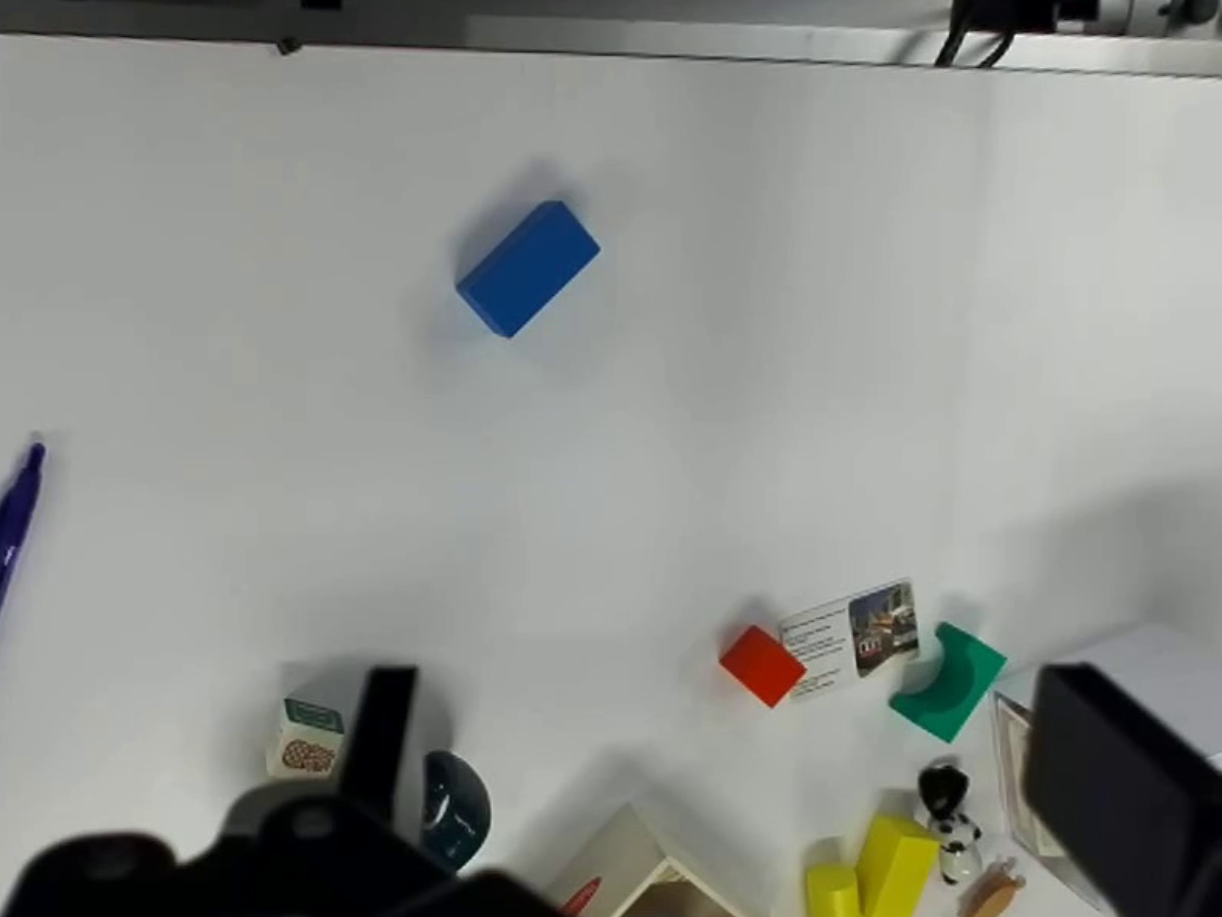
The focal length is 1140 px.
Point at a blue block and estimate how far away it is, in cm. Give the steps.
Location: (549, 249)
Endpoints: (480, 315), (576, 221)
Span in pixels = sqrt((576 - 480)**2 + (315 - 221)**2) = 134 px
True span ~ 6.2 cm
Distance = focal length * true span / span in pixels = 1140 * 6.2 / 134 = 52.7 cm
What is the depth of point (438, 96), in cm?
52.6
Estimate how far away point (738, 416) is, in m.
0.606
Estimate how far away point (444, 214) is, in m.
0.541
